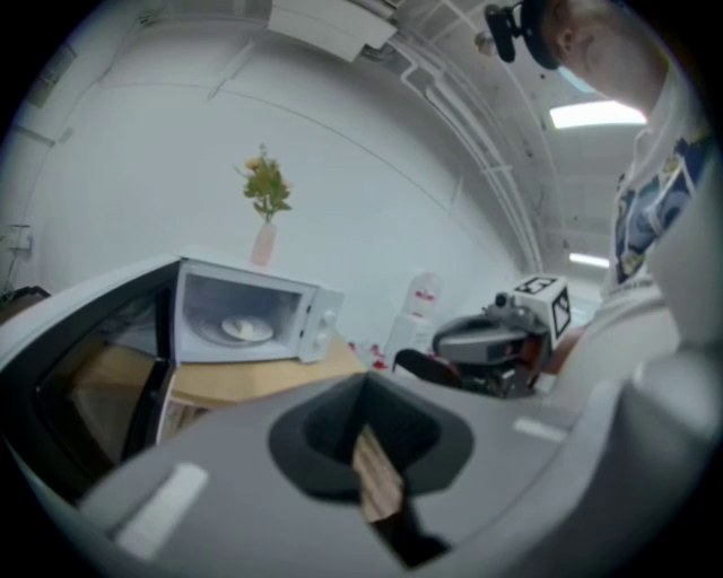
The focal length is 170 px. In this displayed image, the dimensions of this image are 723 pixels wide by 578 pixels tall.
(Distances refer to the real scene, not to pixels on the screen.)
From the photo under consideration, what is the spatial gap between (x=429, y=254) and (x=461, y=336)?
72.61 inches

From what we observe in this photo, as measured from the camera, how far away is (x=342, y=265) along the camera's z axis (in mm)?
1365

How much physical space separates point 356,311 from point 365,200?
3.167 feet

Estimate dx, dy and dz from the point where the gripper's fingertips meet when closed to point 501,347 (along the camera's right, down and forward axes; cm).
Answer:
(13.2, 0.8, 3.1)

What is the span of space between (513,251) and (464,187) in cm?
263.7

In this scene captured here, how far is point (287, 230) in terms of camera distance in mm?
1105

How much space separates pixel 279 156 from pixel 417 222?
4.525ft

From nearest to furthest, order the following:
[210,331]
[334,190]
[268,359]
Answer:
[210,331]
[268,359]
[334,190]

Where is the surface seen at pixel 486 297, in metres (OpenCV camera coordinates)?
(2.352, 0.190, 2.864)

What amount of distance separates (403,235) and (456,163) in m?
1.531

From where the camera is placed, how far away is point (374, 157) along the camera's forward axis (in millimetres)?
1306

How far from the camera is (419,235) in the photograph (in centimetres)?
170.7

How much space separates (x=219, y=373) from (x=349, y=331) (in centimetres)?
123.8

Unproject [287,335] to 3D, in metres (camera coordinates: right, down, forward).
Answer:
(-0.221, 0.140, 0.458)

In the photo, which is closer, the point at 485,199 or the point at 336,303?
the point at 336,303

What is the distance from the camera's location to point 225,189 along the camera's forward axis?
862mm

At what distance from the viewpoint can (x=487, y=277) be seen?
2748mm

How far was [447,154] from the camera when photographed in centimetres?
175.5

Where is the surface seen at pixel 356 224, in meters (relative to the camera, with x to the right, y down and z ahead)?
(-0.062, -0.525, 1.351)

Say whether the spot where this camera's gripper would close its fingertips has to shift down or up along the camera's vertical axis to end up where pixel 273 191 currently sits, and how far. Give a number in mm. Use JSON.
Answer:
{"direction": "up", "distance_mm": 319}

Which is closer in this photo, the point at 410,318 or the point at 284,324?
the point at 284,324

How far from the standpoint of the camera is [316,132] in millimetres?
1032

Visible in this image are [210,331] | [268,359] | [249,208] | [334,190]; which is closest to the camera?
[210,331]

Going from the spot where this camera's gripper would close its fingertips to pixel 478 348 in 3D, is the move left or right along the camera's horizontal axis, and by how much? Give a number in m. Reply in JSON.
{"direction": "right", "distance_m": 0.108}

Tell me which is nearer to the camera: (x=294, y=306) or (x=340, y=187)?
(x=294, y=306)

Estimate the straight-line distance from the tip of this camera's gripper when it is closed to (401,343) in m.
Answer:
1.553

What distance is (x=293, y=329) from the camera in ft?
1.470
